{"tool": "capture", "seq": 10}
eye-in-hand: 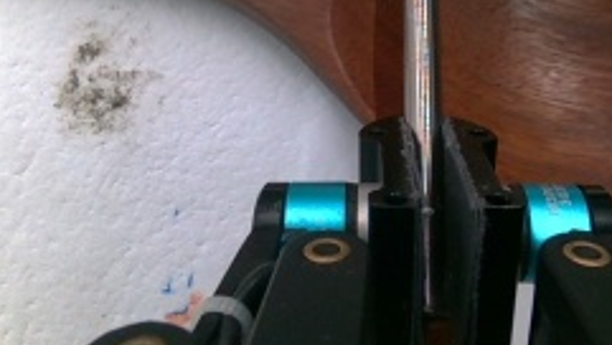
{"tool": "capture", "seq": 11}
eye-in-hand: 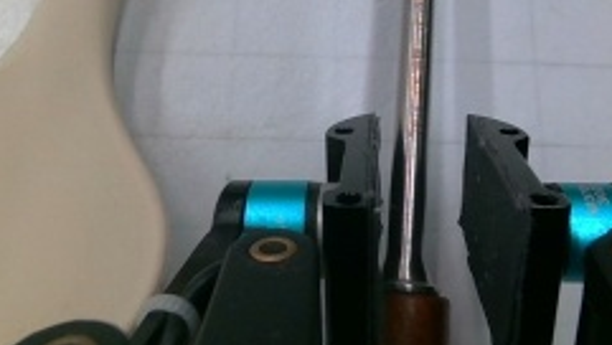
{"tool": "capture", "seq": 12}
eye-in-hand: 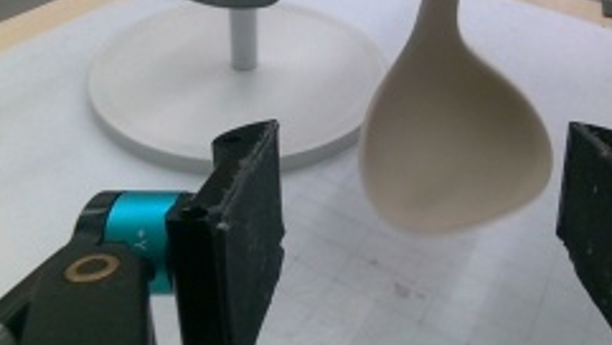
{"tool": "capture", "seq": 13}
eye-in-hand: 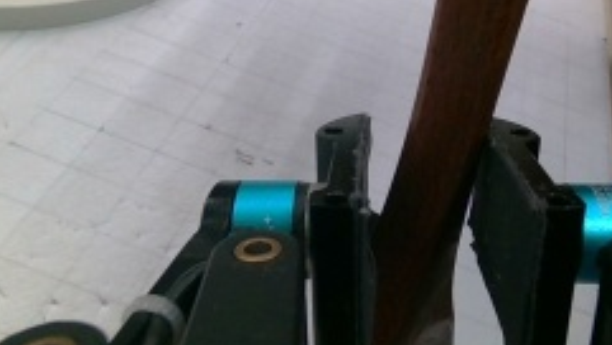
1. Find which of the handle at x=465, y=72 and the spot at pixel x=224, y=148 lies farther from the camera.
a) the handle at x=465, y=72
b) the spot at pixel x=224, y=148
b)
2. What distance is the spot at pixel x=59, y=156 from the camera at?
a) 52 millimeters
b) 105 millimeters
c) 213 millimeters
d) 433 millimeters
c)
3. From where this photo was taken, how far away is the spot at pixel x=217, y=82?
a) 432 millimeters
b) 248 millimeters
b)
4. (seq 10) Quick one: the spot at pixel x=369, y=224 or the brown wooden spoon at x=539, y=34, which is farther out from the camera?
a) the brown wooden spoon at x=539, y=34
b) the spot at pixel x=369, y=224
a)
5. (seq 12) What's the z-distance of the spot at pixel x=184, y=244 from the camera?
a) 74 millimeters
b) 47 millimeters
a)
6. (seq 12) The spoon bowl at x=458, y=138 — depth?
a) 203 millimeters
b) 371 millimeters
a)
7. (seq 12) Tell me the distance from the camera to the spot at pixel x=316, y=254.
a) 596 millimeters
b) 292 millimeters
b)
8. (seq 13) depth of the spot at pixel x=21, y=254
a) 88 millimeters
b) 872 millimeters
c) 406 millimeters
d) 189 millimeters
d)
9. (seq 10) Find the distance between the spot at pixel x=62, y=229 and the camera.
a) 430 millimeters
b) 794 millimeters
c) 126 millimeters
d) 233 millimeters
c)
